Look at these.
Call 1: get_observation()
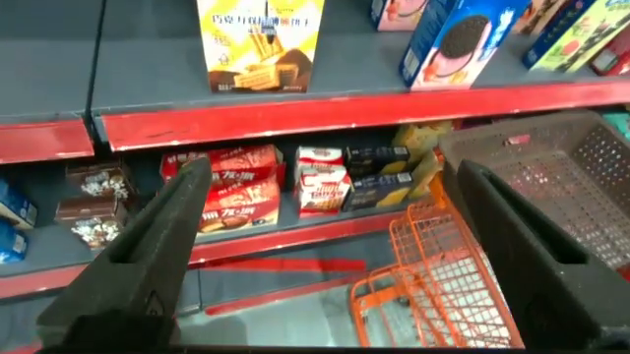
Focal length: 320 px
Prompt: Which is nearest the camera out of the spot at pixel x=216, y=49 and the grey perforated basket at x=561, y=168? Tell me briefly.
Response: The spot at pixel x=216, y=49 is the nearer one.

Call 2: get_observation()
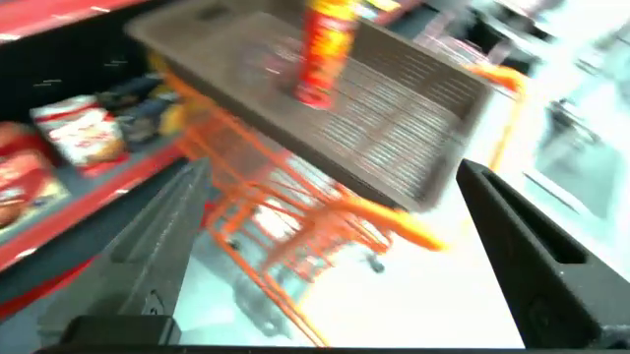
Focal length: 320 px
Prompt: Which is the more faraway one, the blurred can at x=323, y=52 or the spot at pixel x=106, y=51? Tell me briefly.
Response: the spot at pixel x=106, y=51

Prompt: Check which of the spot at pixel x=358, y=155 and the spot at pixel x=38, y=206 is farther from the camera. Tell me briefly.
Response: The spot at pixel x=38, y=206.

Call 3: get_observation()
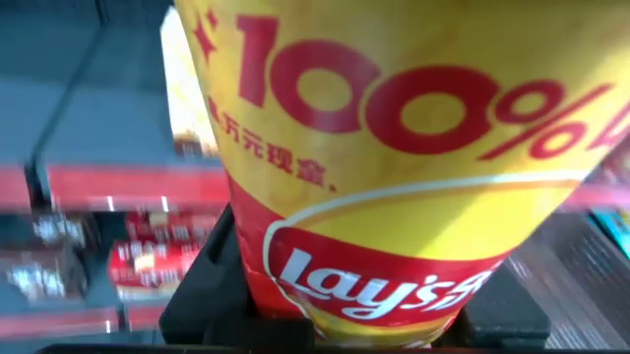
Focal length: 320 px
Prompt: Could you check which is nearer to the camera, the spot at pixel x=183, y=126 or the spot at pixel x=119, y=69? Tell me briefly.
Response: The spot at pixel x=183, y=126 is closer to the camera.

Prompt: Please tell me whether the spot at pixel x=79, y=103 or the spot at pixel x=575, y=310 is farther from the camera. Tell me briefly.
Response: That's the spot at pixel x=575, y=310.

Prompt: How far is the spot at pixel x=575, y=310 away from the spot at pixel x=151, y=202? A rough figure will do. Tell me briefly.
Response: My estimate is 0.62m.

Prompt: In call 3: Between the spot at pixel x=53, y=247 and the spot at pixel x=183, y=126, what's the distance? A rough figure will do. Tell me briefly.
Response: Close to 0.38m.

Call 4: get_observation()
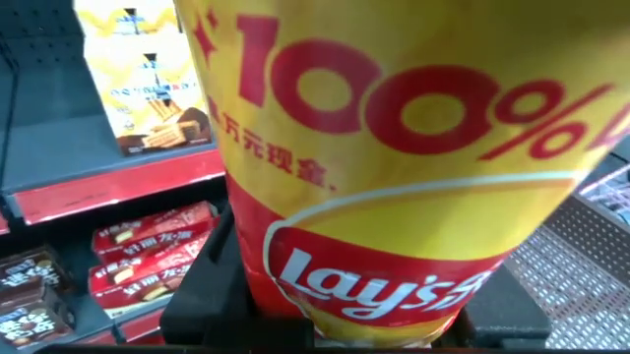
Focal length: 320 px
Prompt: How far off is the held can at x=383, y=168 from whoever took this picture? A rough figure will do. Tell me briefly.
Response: It's roughly 0.04m from the lens.

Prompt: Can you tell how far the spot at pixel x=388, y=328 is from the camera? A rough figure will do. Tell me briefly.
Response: Depth: 0.07m.

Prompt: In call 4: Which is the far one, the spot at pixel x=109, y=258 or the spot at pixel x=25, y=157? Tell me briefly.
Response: The spot at pixel x=109, y=258, it's more distant.

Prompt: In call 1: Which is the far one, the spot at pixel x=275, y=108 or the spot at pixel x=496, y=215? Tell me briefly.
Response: The spot at pixel x=275, y=108 is the more distant one.

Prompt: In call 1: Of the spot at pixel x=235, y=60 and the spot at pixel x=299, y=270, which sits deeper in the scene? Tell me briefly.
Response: That's the spot at pixel x=299, y=270.

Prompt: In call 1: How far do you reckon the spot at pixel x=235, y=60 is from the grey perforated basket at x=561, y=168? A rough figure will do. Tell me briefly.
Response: Best guess: 0.59m.

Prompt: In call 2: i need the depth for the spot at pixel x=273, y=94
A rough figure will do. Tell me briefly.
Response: Close to 0.57m.

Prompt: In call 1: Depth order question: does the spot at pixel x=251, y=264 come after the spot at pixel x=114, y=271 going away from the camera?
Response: Yes.

